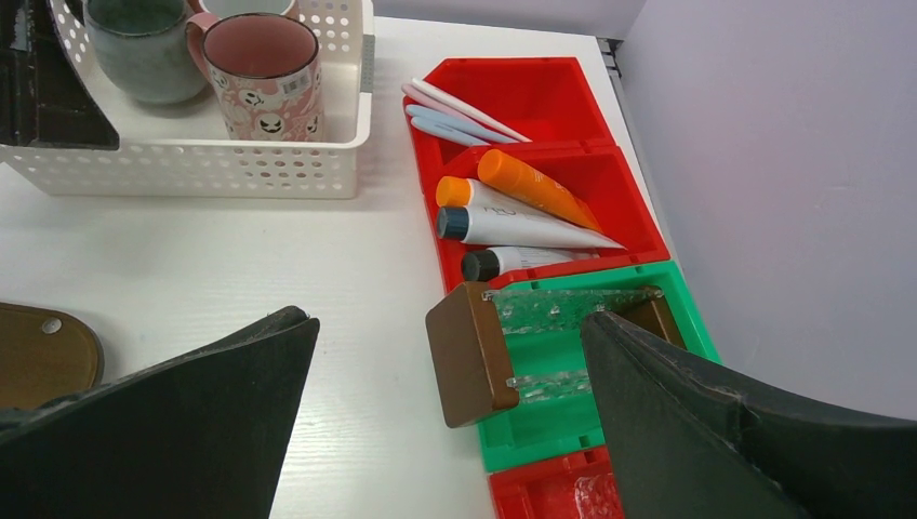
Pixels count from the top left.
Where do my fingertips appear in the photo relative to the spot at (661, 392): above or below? Above.
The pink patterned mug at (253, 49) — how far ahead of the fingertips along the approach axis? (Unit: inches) 10.7 in.
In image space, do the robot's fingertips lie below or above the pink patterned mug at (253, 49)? Below.
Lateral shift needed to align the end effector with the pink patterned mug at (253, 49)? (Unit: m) 0.155 m left.
